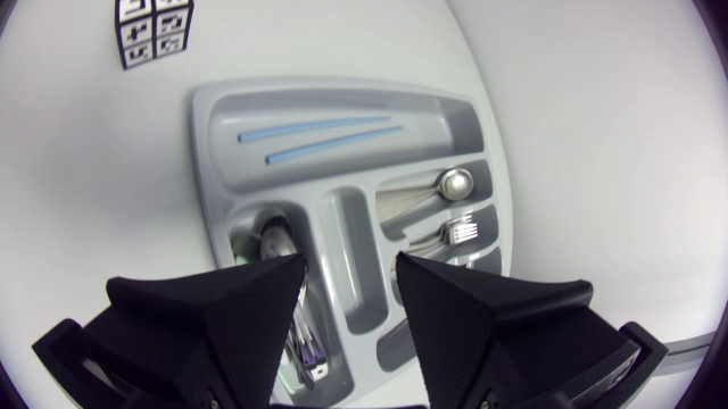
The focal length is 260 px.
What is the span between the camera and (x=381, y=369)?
0.198 metres

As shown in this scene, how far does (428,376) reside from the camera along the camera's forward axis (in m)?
0.084

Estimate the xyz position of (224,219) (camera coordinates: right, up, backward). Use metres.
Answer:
(-0.081, -0.018, -0.149)

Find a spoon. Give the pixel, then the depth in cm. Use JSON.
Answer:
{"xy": [456, 181], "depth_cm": 33.8}

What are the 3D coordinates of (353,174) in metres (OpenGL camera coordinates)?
(0.000, 0.013, -0.200)

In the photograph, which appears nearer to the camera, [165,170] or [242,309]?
[242,309]

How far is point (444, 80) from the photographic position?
0.403 metres

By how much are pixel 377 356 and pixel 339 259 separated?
0.355 feet

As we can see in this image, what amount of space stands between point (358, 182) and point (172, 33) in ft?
0.629

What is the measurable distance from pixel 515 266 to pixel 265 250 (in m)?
0.703

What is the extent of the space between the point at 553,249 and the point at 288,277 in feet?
2.247

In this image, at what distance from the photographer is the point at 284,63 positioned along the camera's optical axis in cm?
22.2

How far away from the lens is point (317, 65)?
0.807ft

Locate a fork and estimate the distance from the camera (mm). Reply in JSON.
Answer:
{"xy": [462, 231], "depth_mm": 340}

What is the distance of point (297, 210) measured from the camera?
0.180 meters

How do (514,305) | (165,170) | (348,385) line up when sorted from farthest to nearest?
1. (348,385)
2. (165,170)
3. (514,305)

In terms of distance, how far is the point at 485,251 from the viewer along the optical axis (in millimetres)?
315

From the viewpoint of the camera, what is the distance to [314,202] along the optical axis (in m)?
0.181

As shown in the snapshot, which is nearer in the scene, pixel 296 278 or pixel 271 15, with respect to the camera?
pixel 296 278
